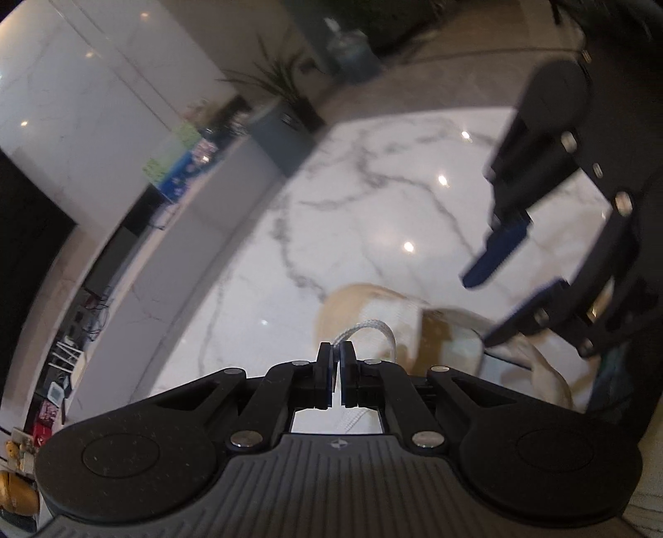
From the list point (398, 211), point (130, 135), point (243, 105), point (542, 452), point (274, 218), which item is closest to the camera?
point (542, 452)

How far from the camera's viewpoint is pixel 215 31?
129.9 cm

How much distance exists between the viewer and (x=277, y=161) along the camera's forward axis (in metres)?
1.488

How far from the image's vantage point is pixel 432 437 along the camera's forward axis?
56mm

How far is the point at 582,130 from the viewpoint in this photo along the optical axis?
0.284 feet

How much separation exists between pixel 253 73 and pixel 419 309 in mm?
1914

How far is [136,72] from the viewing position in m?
1.105

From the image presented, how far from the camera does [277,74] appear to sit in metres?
1.495

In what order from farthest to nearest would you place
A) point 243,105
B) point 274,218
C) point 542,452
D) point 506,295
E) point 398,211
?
point 243,105
point 274,218
point 398,211
point 506,295
point 542,452

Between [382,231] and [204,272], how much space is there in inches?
50.63

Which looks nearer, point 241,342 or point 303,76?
point 241,342

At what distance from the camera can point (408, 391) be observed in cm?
8.5

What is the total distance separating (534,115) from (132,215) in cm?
174.7

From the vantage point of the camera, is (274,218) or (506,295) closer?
(506,295)

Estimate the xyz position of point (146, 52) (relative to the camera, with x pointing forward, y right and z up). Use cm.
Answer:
(109.4, -102.8, 120.6)

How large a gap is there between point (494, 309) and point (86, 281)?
1754 millimetres

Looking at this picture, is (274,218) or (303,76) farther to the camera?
(303,76)

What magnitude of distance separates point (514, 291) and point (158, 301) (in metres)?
1.474

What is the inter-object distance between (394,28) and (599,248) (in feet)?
8.910

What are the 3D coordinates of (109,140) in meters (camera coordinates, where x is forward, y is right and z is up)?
(1.136, -1.153, 0.684)

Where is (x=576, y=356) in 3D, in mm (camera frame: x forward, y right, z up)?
(193, 198, -67)

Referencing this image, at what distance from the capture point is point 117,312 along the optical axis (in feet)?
3.834

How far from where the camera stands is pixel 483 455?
0.046 meters
